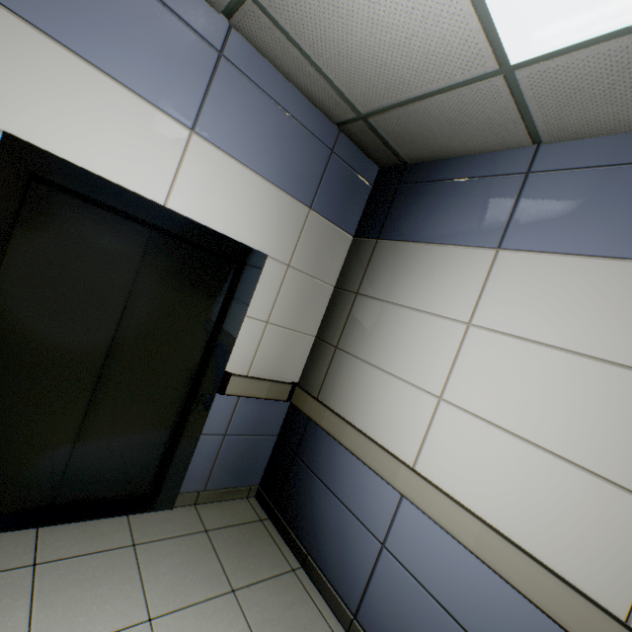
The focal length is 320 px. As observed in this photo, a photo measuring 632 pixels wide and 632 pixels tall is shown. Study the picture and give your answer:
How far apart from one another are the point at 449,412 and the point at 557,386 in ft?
1.87

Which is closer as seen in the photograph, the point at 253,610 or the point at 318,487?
the point at 253,610

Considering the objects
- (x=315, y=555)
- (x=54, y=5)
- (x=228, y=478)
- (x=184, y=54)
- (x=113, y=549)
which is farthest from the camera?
(x=228, y=478)

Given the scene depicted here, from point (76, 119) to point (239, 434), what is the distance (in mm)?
2370

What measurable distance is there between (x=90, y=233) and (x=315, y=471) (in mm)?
2291

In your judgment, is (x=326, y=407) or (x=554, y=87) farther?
(x=326, y=407)

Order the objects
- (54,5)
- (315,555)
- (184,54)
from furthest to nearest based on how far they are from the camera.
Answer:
(315,555)
(184,54)
(54,5)

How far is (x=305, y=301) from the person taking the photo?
2.80m

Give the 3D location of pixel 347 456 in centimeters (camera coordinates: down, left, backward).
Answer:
(106, -23, -237)

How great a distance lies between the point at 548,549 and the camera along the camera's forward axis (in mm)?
1451

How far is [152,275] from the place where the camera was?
6.92 ft

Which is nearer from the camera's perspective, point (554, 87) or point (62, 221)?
point (554, 87)

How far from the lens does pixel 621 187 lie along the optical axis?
160 centimetres

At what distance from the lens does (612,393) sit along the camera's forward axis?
1433 mm

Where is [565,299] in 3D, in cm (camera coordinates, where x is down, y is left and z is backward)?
(-9, -130, -165)

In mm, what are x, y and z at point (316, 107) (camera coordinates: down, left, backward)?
(-1585, -4, -2398)

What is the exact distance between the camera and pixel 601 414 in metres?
1.44

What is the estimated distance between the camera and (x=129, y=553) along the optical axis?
6.54 ft

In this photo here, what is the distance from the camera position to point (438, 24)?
146 centimetres

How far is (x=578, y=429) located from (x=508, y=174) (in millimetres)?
1553

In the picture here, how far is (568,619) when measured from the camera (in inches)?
51.8

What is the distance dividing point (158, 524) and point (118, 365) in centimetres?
120

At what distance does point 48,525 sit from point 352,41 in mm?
3378
